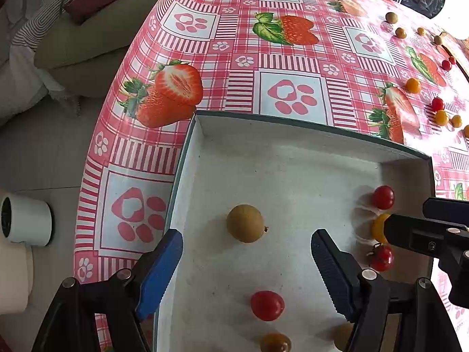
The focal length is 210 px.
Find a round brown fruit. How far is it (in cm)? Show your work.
Pixel: (245, 222)
Endpoints: (232, 209), (260, 237)
Apparent size = √((260 − 232)² + (237 − 209)²) = 40 px
Actual size ≈ 2.7 cm
Distance = focal length × actual size / apparent size = 210 × 2.7 / 40 = 14.2 cm
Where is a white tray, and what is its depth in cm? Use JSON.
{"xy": [309, 178], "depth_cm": 16.6}
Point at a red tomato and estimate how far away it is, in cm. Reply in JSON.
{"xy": [266, 303], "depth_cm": 12.2}
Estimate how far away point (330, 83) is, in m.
0.199
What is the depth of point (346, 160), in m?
0.170
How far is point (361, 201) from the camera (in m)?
0.160
